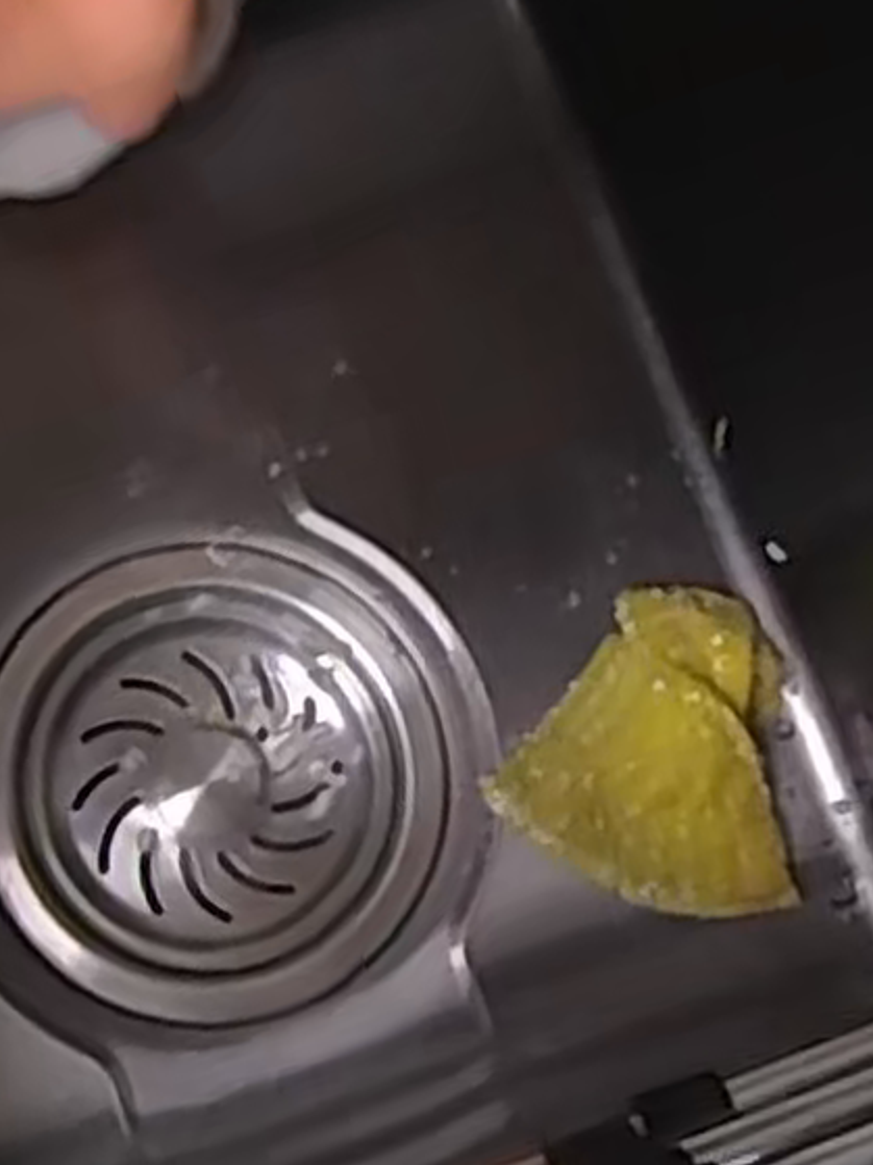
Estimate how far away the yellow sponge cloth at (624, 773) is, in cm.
44.6
